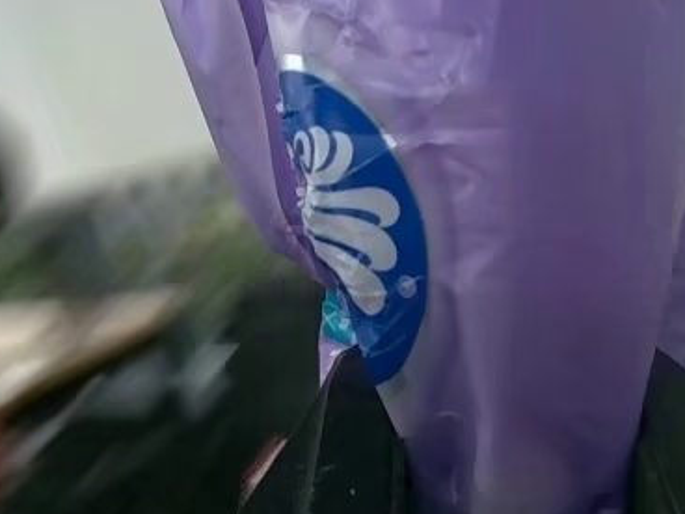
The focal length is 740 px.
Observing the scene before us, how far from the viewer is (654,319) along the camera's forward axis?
61 millimetres

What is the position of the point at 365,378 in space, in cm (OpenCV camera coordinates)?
(0.2, 1.2, 7.1)

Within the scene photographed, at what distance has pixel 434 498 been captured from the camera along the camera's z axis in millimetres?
63

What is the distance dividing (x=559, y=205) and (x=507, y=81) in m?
0.01

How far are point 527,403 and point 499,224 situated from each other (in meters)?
0.01

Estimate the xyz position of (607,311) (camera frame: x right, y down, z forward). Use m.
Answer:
(0.022, 0.005, 0.059)

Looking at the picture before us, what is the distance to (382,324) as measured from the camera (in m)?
0.06

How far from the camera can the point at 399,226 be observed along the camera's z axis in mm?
61

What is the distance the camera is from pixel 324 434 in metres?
0.07

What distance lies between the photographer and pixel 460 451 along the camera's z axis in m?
0.06

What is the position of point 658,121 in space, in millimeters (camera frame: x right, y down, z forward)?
(27, -11, 60)

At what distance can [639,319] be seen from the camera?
0.197 ft

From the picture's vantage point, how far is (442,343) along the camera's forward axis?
0.198 feet

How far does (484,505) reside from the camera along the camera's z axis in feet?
0.20

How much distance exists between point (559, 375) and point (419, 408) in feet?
0.04

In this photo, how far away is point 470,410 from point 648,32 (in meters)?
0.04

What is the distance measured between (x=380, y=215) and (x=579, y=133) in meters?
0.02
